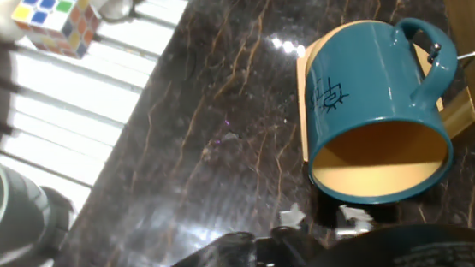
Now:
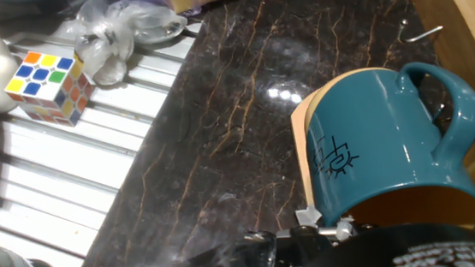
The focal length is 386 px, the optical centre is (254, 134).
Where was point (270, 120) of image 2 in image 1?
[276, 63]
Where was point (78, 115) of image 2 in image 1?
[84, 48]
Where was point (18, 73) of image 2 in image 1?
[24, 0]
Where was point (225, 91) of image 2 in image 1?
[231, 32]
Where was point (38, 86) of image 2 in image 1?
[45, 14]
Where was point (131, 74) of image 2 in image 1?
[137, 8]
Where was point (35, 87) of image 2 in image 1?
[42, 16]
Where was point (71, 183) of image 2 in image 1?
[78, 115]
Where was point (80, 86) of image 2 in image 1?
[87, 18]
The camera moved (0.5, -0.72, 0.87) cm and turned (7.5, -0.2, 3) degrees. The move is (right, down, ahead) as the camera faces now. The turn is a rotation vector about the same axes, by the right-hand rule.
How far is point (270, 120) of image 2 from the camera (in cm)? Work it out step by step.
Same point in image 1: (276, 63)
Lens distortion: small
With the camera's turn undone = (276, 63) rotated by (-7.5, 0.2, -3) degrees = (275, 113)
Parallax in y = 113 - 120 = -7 px, too small to triangulate
Estimated depth ~ 43.5 cm
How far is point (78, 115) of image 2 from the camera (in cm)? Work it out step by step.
Same point in image 1: (84, 48)
Lens distortion: small
With the camera's turn undone = (84, 48) rotated by (-7.5, 0.2, -3) degrees = (86, 109)
Parallax in x = 86 - 78 = 8 px, too small to triangulate
Estimated depth ~ 43.7 cm
